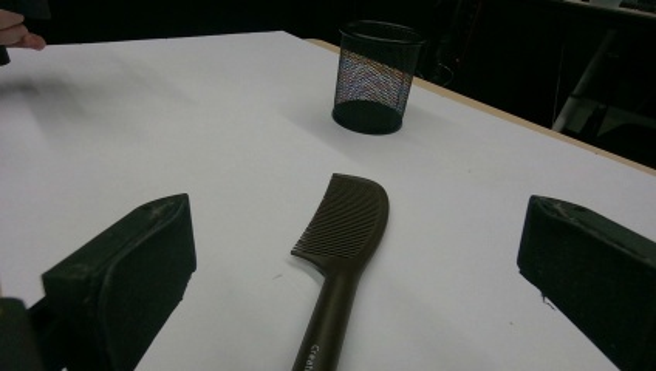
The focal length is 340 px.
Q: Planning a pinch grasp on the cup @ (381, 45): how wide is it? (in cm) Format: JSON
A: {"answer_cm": 7.6}
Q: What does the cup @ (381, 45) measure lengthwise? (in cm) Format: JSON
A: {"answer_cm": 12.1}
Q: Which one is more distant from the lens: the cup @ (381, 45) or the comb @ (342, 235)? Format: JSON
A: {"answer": "cup"}
